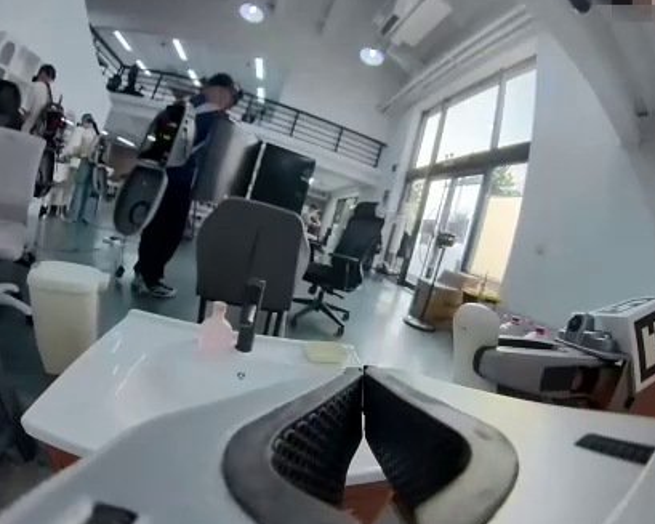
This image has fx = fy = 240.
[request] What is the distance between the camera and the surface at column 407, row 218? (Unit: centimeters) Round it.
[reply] 507 centimeters.
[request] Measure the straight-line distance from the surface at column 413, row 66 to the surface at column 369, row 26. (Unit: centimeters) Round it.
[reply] 151 centimeters.
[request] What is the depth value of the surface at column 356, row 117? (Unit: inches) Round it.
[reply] 228 inches.
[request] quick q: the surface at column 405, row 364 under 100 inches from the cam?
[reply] Yes.
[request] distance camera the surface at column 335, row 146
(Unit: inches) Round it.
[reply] 232 inches.
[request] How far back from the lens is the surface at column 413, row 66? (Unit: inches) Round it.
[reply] 171 inches.
